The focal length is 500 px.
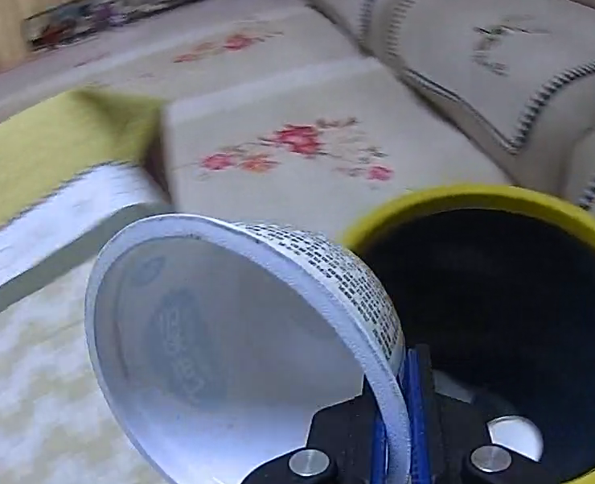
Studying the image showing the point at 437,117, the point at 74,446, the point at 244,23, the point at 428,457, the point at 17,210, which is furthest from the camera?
the point at 244,23

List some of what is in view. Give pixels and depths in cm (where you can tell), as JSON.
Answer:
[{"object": "white paper bowl", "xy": [225, 344]}, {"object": "yellow-green patterned cloth", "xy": [16, 440], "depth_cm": 20.4}]

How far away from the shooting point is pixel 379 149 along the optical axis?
3.894 ft

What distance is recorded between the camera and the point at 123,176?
12.67 inches

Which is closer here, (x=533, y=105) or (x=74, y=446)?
(x=74, y=446)

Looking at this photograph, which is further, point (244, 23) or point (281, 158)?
point (244, 23)

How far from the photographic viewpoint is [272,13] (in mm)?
1928

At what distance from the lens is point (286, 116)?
1.344 meters

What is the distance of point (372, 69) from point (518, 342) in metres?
1.256

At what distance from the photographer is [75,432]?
0.207 m

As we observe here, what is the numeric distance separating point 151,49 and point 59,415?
189.1 cm

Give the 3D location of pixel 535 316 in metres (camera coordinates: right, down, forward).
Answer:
(0.197, 0.063, 0.375)

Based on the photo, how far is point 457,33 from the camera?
1.072 m

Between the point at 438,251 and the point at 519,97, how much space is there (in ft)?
2.289

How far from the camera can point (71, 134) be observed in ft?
1.170

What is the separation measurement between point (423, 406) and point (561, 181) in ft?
3.039

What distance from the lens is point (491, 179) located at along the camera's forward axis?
105.9 centimetres

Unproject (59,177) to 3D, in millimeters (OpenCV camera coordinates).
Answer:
(-176, -46, 329)
